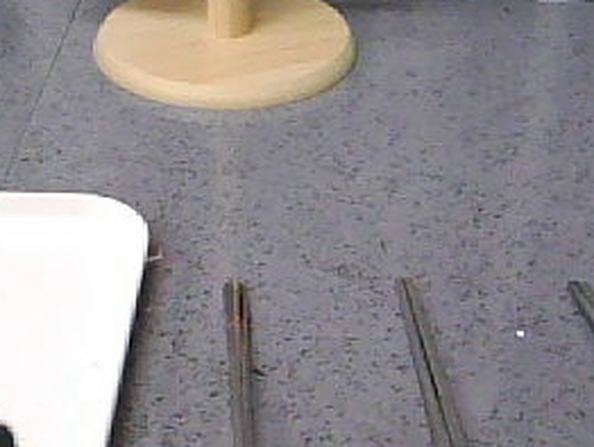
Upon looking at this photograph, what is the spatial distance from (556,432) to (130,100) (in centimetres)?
29.8

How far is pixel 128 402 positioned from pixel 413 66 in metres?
0.303

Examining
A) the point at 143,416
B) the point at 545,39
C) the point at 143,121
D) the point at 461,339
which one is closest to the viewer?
the point at 143,416

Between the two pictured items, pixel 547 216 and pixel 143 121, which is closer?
pixel 547 216

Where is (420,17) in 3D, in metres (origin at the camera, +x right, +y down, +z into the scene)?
(0.077, -0.129, 0.693)

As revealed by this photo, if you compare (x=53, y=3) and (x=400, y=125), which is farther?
(x=53, y=3)

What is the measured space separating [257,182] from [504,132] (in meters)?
0.137

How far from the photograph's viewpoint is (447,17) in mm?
694

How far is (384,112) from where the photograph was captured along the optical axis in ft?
1.936

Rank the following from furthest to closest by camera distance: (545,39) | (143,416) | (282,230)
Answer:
(545,39), (282,230), (143,416)

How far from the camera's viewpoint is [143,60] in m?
0.607

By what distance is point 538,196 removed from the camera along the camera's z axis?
0.527 metres

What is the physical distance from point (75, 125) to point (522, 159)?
0.227 meters

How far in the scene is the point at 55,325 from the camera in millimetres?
440

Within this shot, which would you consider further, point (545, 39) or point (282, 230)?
point (545, 39)

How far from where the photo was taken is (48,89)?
602 mm

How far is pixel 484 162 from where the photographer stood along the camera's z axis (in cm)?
55.1

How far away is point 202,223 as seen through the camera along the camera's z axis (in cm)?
50.2

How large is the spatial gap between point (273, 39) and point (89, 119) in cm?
12.0

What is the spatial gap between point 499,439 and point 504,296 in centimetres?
8.2

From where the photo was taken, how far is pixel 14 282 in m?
0.461

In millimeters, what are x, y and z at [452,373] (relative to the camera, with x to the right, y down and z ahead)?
(59, 57, 424)

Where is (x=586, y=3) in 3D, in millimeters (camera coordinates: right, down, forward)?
(187, -142, 714)
